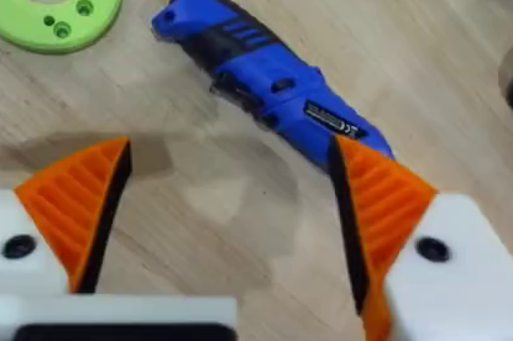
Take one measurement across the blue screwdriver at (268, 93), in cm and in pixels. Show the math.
True size ≈ 4.9 cm
Endpoints: (251, 115), (297, 57)
Size in the image = sqrt((297 - 251)^2 + (115 - 57)^2) = 74 px
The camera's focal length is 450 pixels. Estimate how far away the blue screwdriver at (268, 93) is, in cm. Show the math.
Depth = focal length * true size / size in the image = 450 * 4.9 / 74 = 29.8 cm
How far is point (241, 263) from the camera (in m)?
0.319
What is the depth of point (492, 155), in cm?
40.1
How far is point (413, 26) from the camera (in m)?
0.376
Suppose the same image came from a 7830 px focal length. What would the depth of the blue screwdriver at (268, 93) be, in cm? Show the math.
Depth = focal length * true size / size in the image = 7830 * 4.9 / 74 = 518.5 cm
